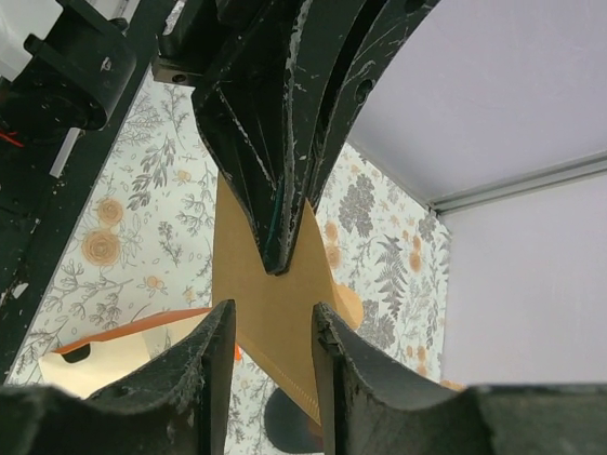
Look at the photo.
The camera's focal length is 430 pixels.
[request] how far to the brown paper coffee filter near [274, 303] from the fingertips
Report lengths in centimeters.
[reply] 4.6 cm
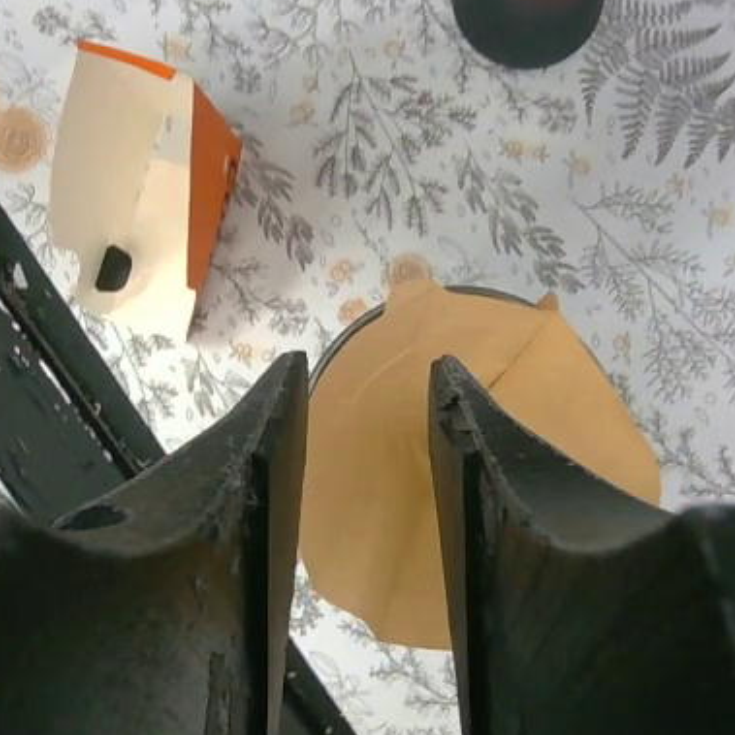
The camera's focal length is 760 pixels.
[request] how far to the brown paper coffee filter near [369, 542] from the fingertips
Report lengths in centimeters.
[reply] 10.3 cm
